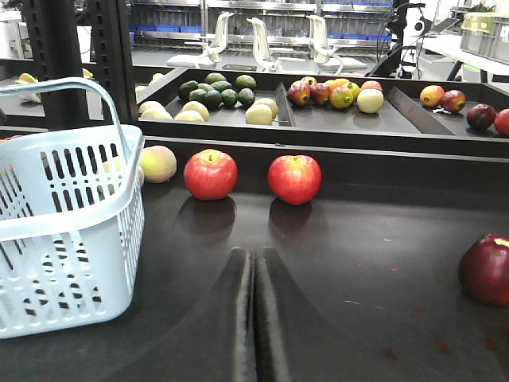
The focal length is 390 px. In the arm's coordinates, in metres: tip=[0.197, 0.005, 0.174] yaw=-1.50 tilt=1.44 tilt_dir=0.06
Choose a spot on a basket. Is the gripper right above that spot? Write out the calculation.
Basket: pixel (67, 231)
Going straight down, the gripper lands: below the picture
Gap right in the picture ≈ -0.152 m
Gap up in the picture ≈ 0.195 m
Picture right, in the arm's axes = (cos(yaw), sin(yaw)) = (cos(-1.50), sin(-1.50)) = (0.071, -0.997)
Picture up, in the arm's axes = (-sin(yaw), cos(yaw)) = (0.997, 0.071)
Move = gap right × picture right + gap up × picture up = -0.152 × (0.071, -0.997) + 0.195 × (0.997, 0.071) = (0.184, 0.165) m
Target = tip + move = (0.197, 0.005) + (0.184, 0.165) = (0.381, 0.170) m
Length of the move = √(0.184² + 0.165²) = 0.247 m
Lined up (within 0.02 m)? 0.247 ≥ 0.02, so no
